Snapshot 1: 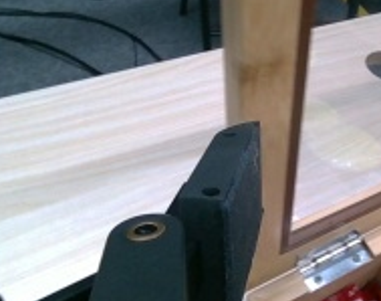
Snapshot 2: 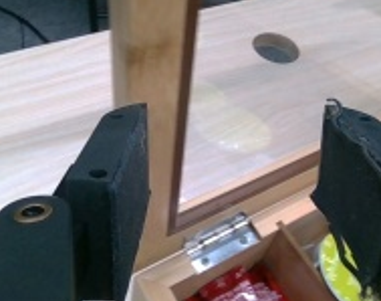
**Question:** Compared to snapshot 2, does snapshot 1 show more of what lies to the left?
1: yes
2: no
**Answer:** 1

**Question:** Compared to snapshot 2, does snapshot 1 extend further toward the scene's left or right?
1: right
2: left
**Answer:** 2

